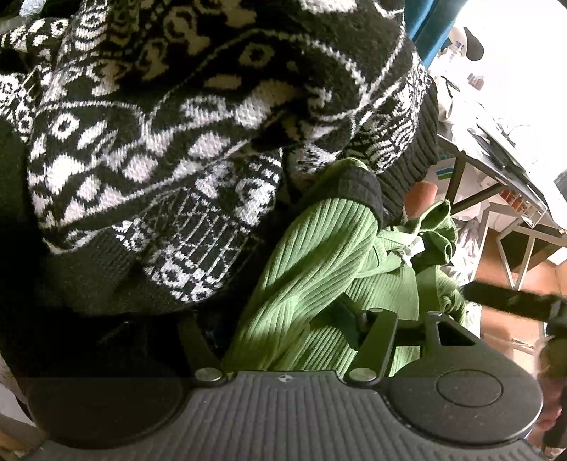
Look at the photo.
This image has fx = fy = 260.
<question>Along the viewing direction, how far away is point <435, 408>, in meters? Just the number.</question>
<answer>0.042</answer>
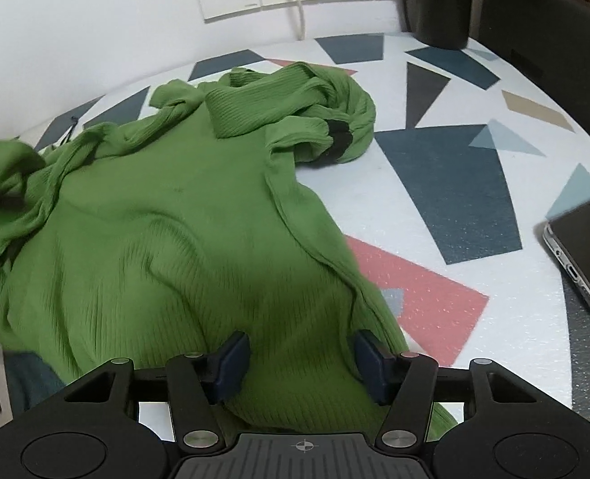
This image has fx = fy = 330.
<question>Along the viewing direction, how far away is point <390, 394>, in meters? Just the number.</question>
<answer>0.090</answer>
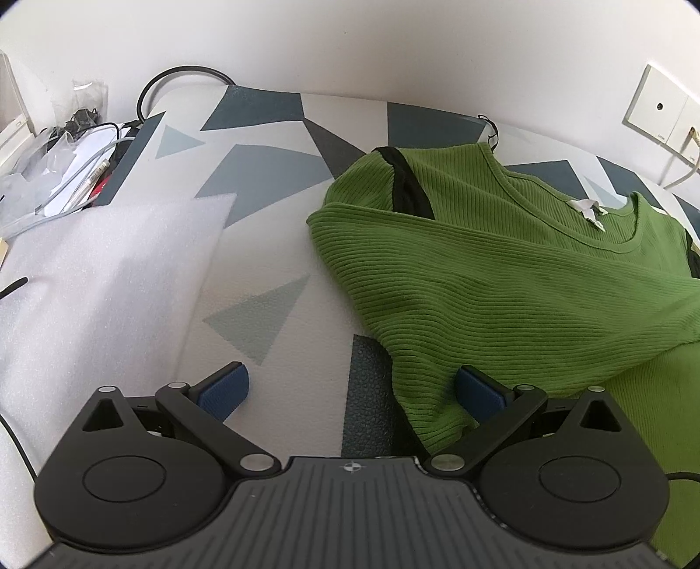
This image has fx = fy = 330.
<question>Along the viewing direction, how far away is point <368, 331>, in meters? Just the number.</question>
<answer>0.166</answer>
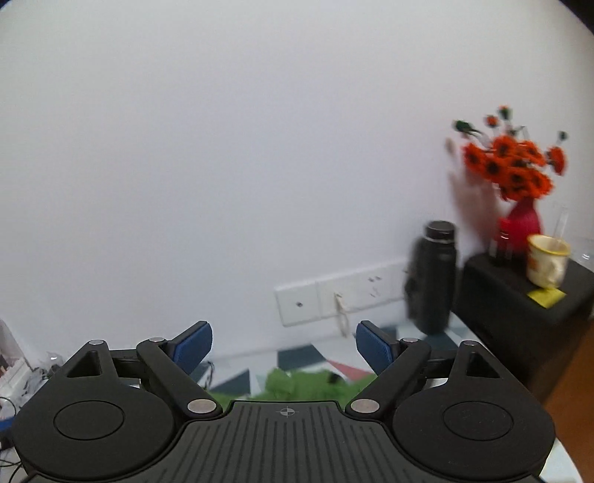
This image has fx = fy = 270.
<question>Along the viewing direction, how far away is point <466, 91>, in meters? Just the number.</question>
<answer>0.431</answer>
